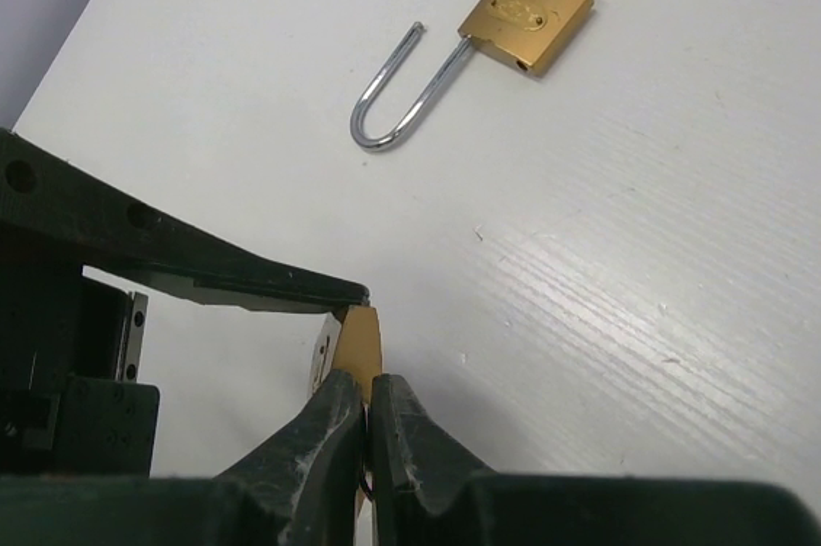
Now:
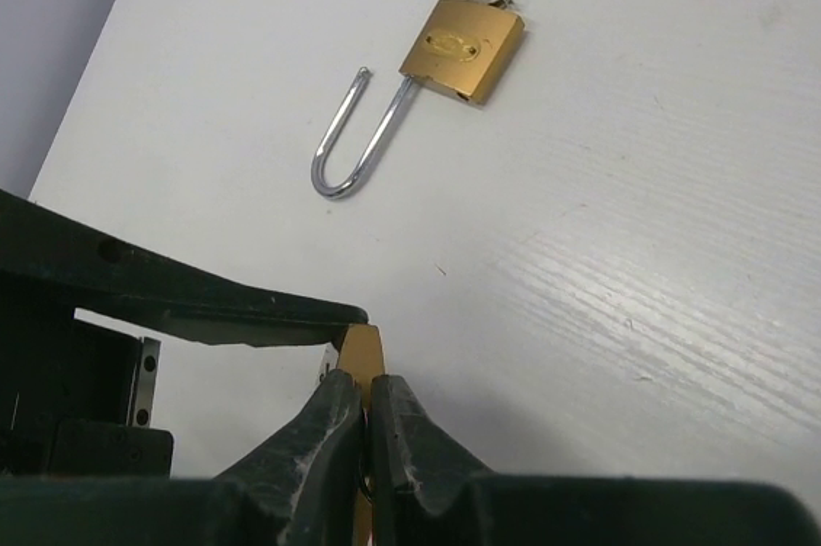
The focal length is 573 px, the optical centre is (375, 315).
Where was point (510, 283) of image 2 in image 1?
[548, 256]
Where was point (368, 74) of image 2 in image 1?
[421, 30]
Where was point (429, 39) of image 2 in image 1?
[494, 3]
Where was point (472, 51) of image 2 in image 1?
[539, 21]
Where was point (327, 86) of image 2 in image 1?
[376, 36]
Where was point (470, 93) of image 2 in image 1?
[531, 63]
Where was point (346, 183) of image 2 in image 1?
[386, 138]
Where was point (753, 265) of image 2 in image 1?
[792, 265]
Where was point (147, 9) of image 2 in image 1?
out of view
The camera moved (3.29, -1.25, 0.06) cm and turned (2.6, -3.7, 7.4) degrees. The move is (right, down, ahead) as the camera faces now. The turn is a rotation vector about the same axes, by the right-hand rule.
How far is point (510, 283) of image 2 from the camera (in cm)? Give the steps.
Same point in image 1: (548, 256)
Lens distortion: small
Without the rotation = (548, 256) rotated by (-2.6, 3.7, -7.4) degrees = (581, 257)
Parallax in x = 581 - 510 = 71 px
Pixels from centre = 581 - 375 = 206 px
Depth = (focal length × move right - pixels from centre × move ahead) / parallax = (573 × 3.29 - 206 × 0.06) / 71 = (1885.17 - 12.36) / 71 = 1872.81 / 71 = 26.4 cm
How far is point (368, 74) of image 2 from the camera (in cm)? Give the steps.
Same point in image 1: (421, 30)
Lens distortion: small
Without the rotation = (421, 30) rotated by (-2.6, 3.7, -7.4) degrees = (422, 54)
Parallax in x = 422 - 368 = 54 px
Pixels from centre = 422 - 375 = 47 px
Depth = (focal length × move right - pixels from centre × move ahead) / parallax = (573 × 3.29 - 47 × 0.06) / 54 = (1885.17 - 2.82) / 54 = 1882.35 / 54 = 34.9 cm
